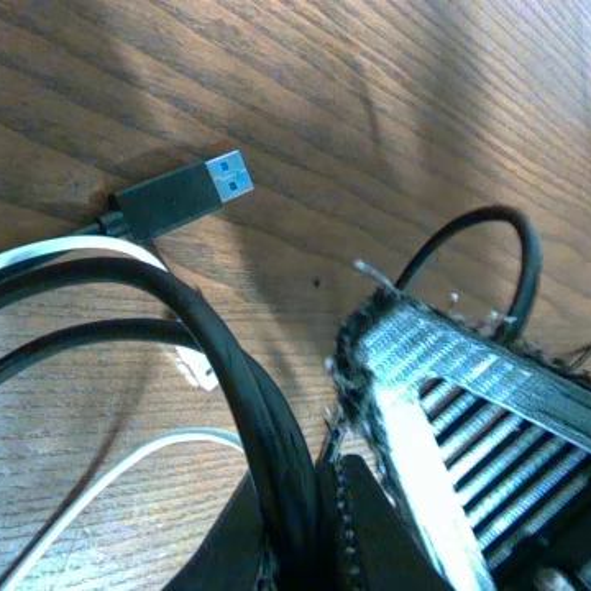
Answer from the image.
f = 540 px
(1) Can you estimate how wide the blue USB-A plug actually is? Use a full sentence.
Solution: Measured across, the blue USB-A plug comes to 1.5 centimetres.
(2) How far does the camera sit from the blue USB-A plug? Use a full sentence.
Solution: The camera is separated from the blue USB-A plug by 14.8 centimetres.
